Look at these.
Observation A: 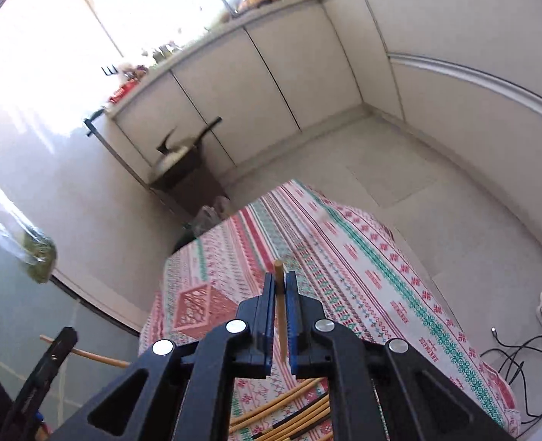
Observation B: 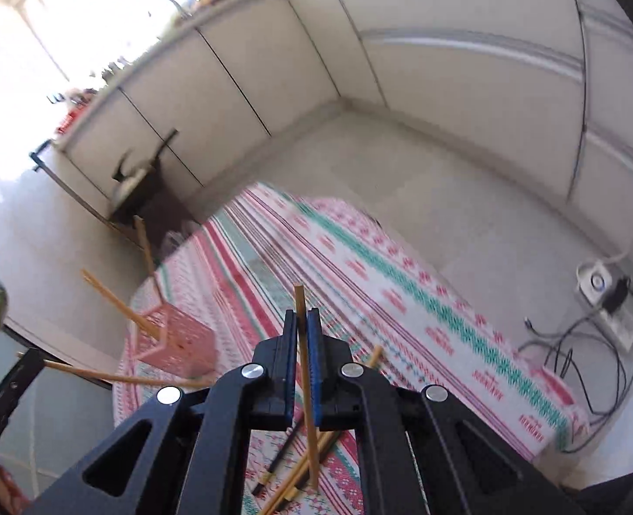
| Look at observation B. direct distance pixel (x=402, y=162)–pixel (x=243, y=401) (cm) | 88.7 |
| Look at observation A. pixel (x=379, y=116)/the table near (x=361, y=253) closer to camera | table near (x=361, y=253) |
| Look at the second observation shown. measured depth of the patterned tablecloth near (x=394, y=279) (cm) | 30.5 |
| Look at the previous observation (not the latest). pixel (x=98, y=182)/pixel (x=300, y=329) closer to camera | pixel (x=300, y=329) |
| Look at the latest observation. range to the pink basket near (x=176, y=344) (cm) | 28.9 |
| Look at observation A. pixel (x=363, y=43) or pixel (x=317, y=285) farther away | pixel (x=363, y=43) |
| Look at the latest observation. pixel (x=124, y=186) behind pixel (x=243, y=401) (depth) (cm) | 71.8 |
